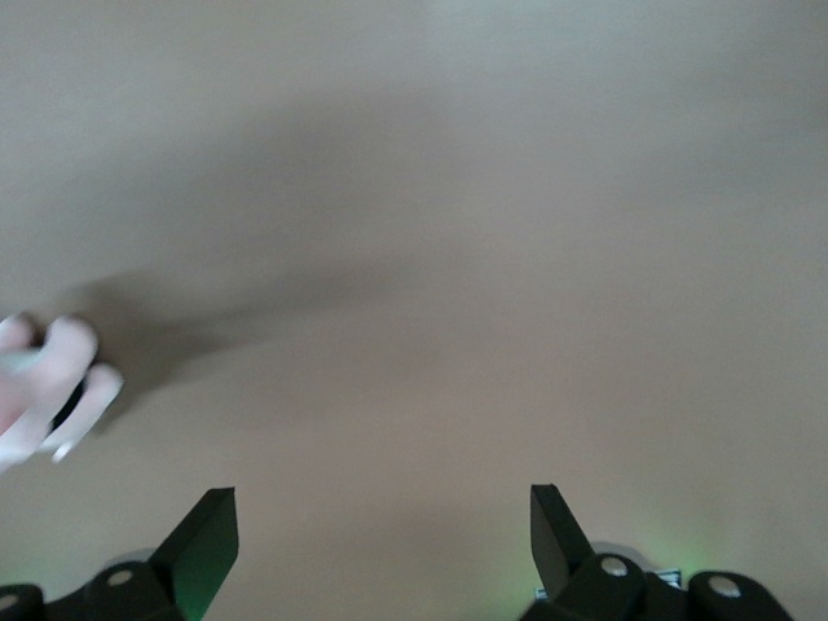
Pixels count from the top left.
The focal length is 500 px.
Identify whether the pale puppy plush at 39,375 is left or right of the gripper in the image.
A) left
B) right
A)

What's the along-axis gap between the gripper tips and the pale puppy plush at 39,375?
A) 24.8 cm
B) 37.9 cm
A)

